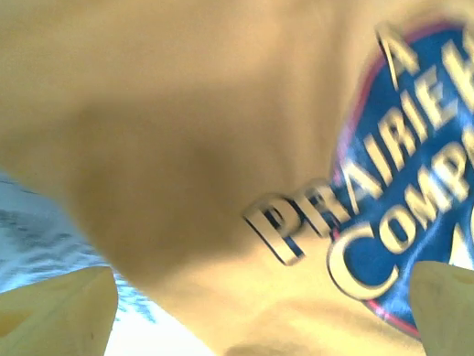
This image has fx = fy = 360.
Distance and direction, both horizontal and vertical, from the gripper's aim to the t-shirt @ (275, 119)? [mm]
Right by 7 mm / up by 11 mm.
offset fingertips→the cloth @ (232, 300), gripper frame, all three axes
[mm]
Left by 13 mm / down by 67 mm / forward by 52 mm.
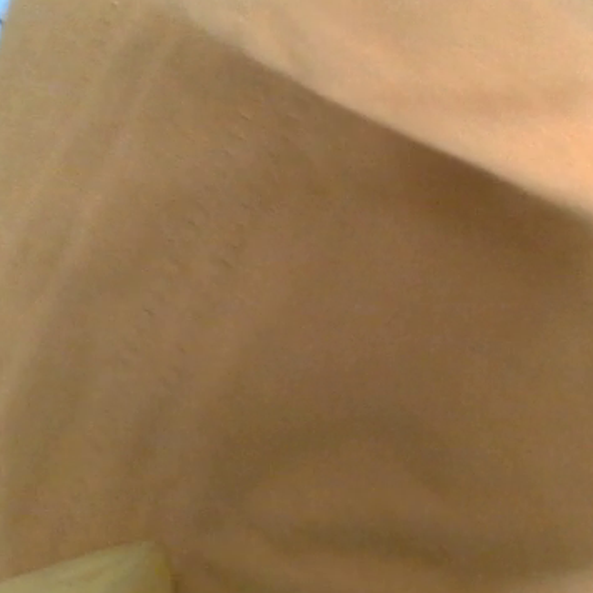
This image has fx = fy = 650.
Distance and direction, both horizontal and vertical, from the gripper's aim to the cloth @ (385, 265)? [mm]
Left by 0 mm / up by 38 mm.
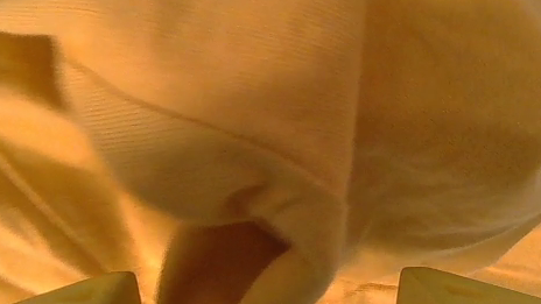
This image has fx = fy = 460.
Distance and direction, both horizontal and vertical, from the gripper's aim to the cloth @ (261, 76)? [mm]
Left by 1 mm / up by 39 mm.
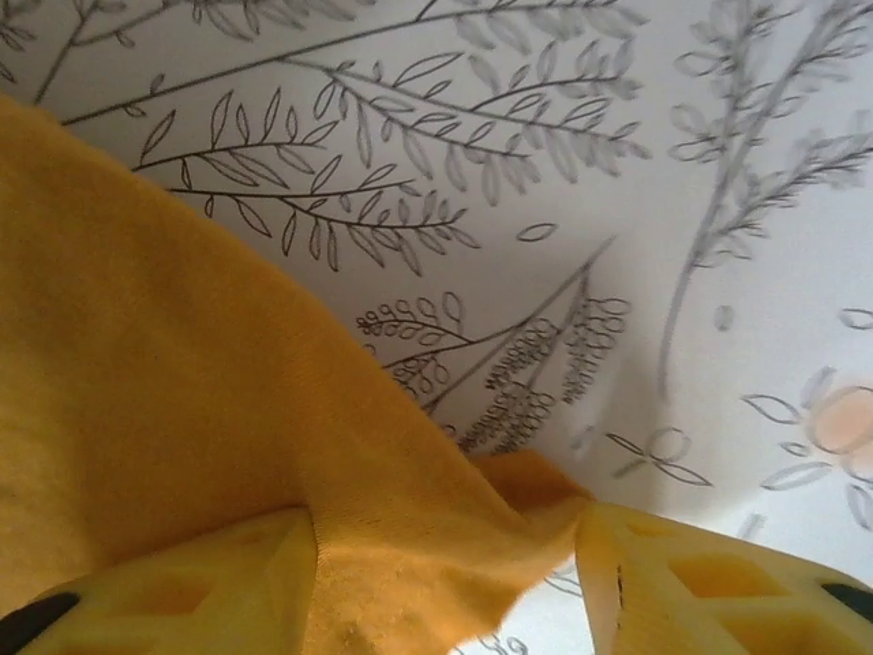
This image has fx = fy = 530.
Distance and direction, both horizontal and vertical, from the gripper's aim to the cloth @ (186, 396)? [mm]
Left by 41 mm / up by 27 mm.
